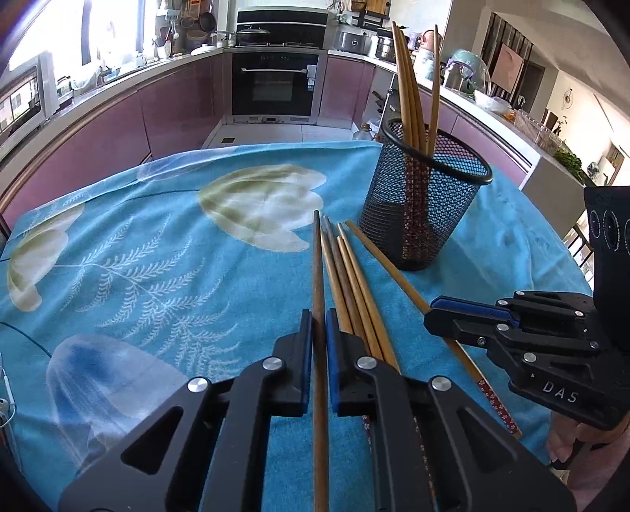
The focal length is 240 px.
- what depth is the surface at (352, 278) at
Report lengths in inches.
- Roughly 6.9 inches.
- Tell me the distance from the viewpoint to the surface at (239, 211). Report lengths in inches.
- Roughly 8.2 inches.
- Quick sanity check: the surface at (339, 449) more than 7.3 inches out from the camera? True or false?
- False.
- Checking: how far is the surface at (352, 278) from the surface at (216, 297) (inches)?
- Roughly 3.8 inches.
